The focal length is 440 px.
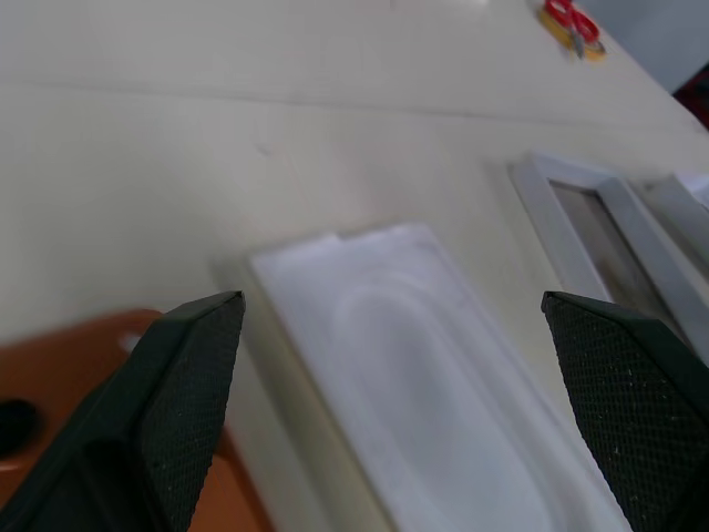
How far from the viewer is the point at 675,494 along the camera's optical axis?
61mm

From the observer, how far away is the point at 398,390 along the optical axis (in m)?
0.165

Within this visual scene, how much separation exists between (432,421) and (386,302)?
0.169 feet

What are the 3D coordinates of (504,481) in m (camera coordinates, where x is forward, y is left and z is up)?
(0.163, -0.057, -0.081)

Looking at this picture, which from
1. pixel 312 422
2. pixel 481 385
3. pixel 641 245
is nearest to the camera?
pixel 312 422

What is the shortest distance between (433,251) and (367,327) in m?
0.063

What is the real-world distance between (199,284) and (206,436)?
0.286ft

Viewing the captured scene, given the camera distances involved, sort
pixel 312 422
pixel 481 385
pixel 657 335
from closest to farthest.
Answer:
pixel 657 335 → pixel 312 422 → pixel 481 385

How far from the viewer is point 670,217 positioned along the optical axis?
0.362 meters

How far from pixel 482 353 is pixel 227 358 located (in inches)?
5.22

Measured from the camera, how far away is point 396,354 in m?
0.174

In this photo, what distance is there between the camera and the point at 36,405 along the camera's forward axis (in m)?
0.107

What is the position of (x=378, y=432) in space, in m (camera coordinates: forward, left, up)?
(0.152, -0.008, -0.058)

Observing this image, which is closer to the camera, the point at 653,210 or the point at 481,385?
the point at 481,385

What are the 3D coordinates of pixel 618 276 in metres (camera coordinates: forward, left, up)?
(0.279, -0.170, -0.006)

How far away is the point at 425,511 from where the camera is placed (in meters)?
0.144

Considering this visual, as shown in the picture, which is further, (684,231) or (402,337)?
(684,231)

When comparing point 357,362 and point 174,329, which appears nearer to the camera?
point 174,329

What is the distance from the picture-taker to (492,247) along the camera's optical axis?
0.784ft

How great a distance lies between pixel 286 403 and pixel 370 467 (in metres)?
0.035

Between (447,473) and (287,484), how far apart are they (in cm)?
5.9

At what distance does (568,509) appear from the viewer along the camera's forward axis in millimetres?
169

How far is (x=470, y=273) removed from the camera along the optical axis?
0.218m
